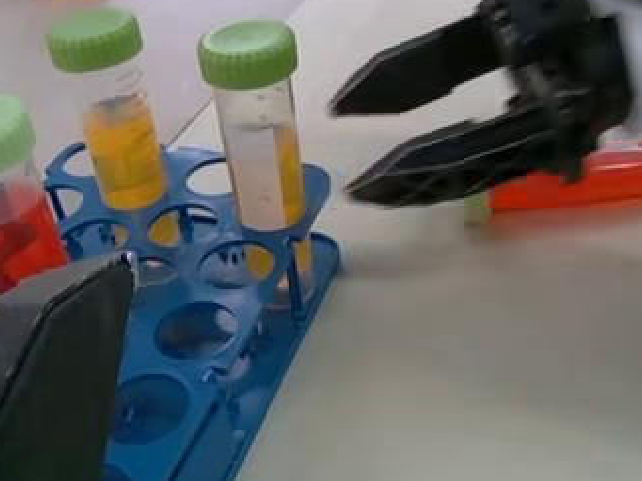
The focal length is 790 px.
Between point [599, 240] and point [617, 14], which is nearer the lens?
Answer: That would be point [617, 14].
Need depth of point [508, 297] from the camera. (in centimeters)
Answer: Looks like 32.5 cm.
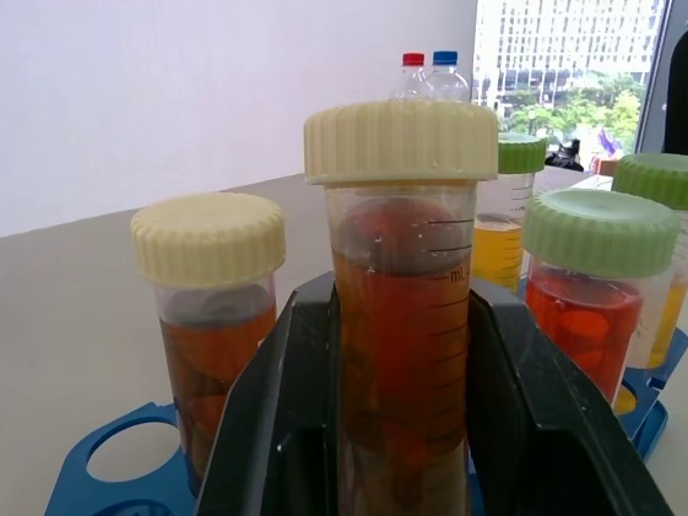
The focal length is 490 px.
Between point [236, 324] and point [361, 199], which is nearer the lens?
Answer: That would be point [361, 199].
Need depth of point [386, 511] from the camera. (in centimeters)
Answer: Looks like 9.0 cm.
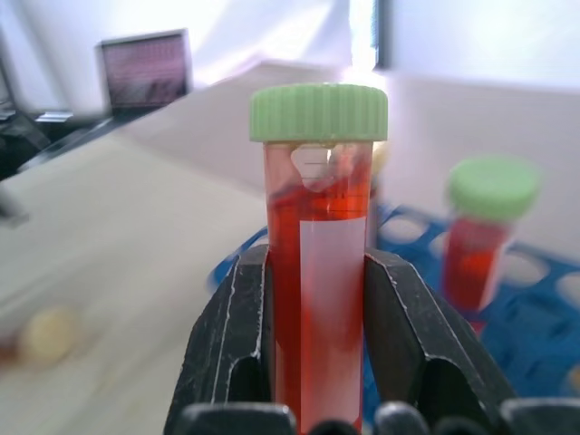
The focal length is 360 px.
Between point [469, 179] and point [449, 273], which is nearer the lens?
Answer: That would be point [469, 179].
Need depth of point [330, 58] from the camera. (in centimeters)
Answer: Looks like 92.7 cm.
